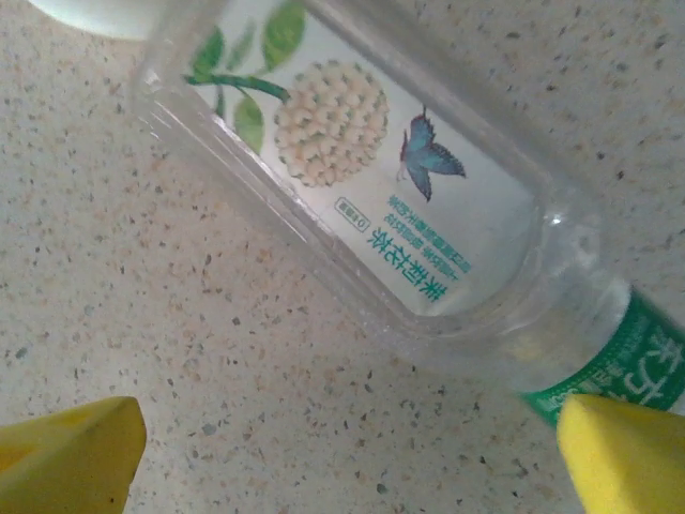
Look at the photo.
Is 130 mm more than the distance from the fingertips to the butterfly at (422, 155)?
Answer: yes
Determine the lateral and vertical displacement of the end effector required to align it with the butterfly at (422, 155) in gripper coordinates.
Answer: 14 mm right, then 54 mm up
